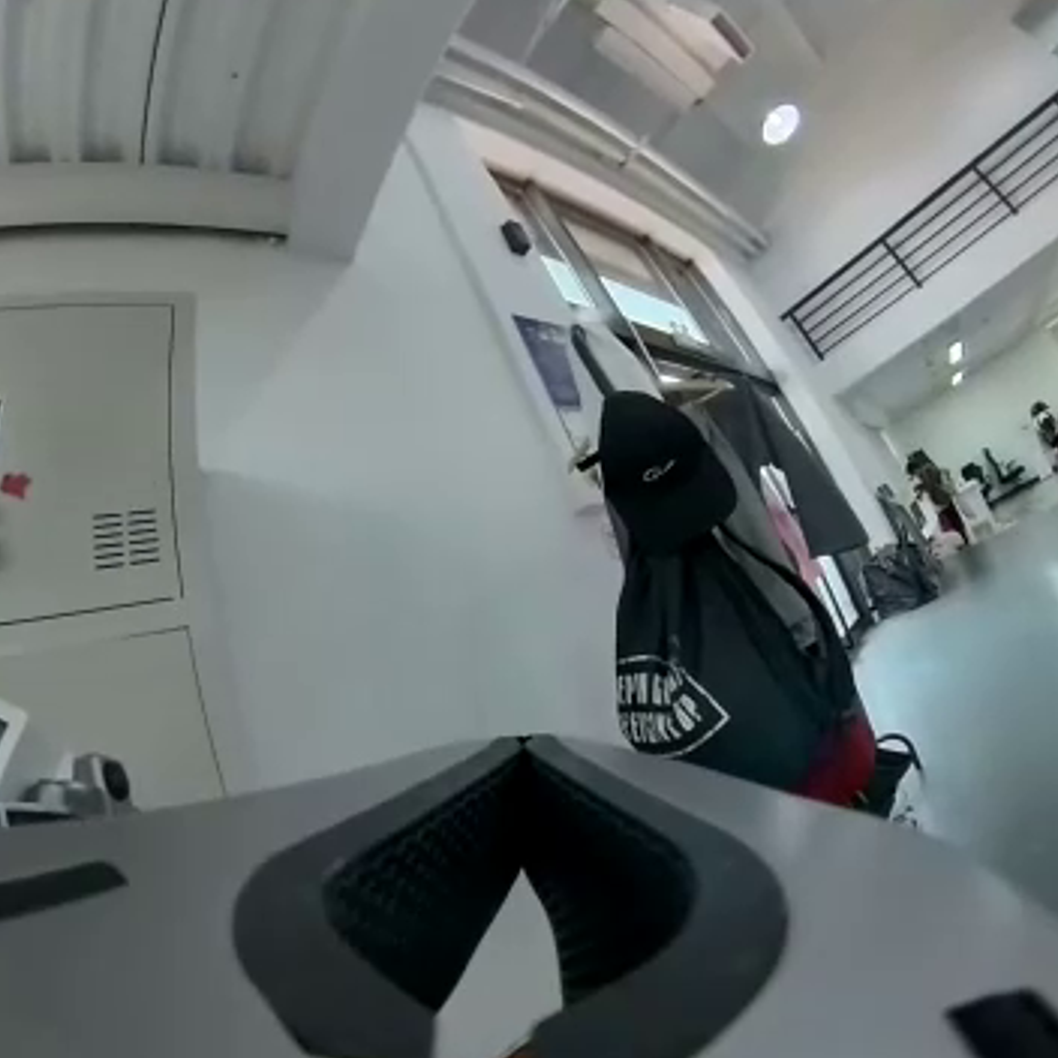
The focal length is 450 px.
What length does the black cap at pixel (668, 488) have? Round it.

about 0.25 metres

check: width of the black cap at pixel (668, 488) < 0.3 metres?

yep

